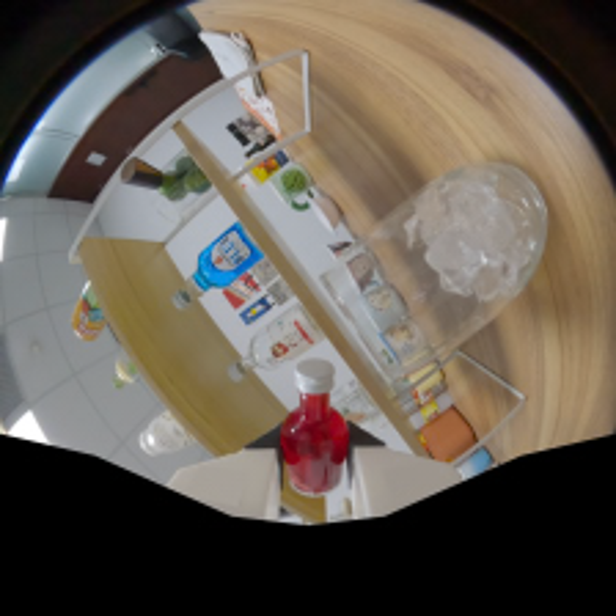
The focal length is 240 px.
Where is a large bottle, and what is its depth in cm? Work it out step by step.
Pixel: (292, 331)
Endpoints: (259, 330), (281, 361)
Size in pixels = sqrt((281 - 259)^2 + (361 - 330)^2) = 38 px
Actual size ≈ 3.3 cm
Depth = focal length * actual size / size in pixels = 240 * 3.3 / 38 = 20.8 cm
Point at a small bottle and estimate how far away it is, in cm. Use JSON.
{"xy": [312, 438], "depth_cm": 9.7}
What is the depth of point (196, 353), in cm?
28.0
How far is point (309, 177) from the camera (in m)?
0.556
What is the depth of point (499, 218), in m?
0.068
